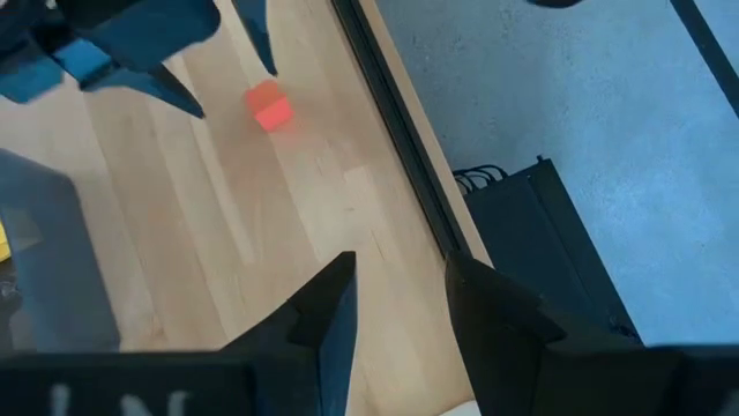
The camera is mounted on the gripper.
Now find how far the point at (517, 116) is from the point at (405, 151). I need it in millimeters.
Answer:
870mm.
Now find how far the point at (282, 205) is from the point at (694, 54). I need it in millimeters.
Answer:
1396mm.
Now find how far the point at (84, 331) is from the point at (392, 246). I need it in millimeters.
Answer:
244mm.
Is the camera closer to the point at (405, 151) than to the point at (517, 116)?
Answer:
Yes.
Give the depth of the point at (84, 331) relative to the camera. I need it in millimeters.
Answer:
277mm.
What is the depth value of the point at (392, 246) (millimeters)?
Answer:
319mm.
